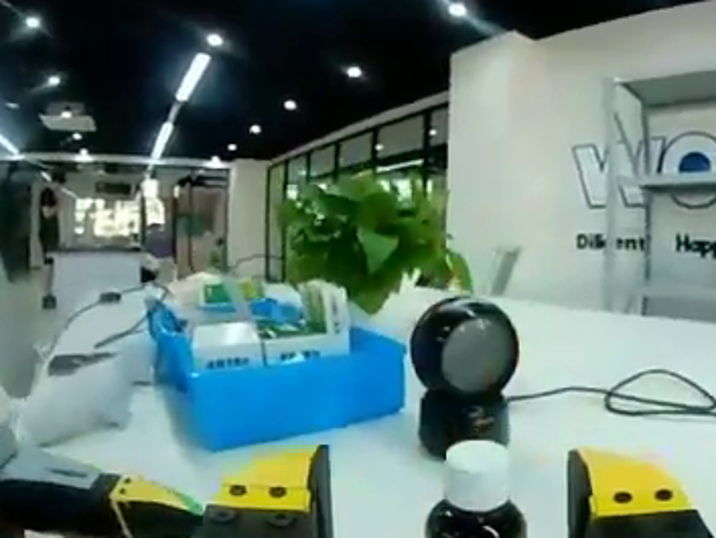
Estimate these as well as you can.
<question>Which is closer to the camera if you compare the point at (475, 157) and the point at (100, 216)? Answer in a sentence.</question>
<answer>The point at (475, 157) sits closer.</answer>
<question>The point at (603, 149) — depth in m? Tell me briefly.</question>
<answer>2.44 meters, roughly.</answer>
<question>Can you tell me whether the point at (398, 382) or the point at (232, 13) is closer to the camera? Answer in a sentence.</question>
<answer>Pretty sure it's the point at (398, 382).</answer>
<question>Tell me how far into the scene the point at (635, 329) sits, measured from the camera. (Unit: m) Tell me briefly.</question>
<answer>Close to 0.73 meters.</answer>
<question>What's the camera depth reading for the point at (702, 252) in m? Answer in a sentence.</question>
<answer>I'd estimate 1.88 meters.</answer>
